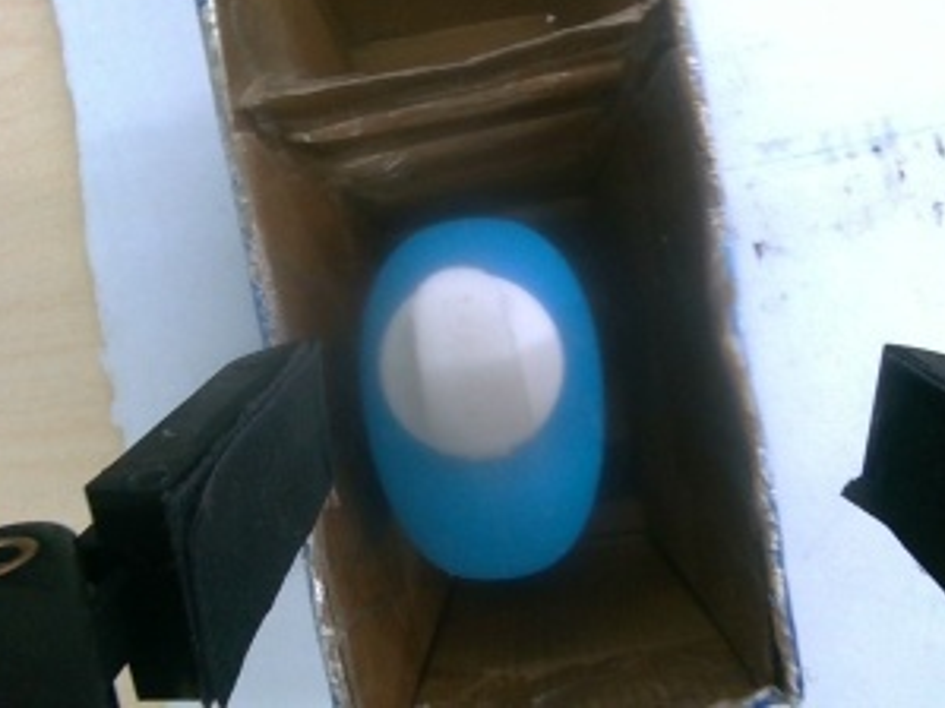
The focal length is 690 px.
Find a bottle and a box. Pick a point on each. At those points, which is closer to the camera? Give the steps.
Bottle: at (481, 409), depth: about 13.7 cm
Box: at (696, 342), depth: about 17.1 cm
Compare the depths: 13.7 < 17.1
Closer: bottle
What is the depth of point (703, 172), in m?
0.151
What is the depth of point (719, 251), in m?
0.151
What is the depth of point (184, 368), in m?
0.315
